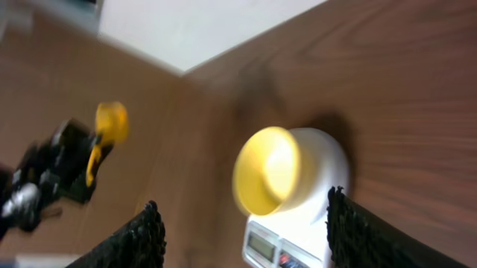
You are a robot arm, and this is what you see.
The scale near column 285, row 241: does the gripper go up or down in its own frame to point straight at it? down
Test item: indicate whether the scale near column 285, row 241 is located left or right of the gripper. right
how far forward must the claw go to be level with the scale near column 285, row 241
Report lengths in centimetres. 16.8
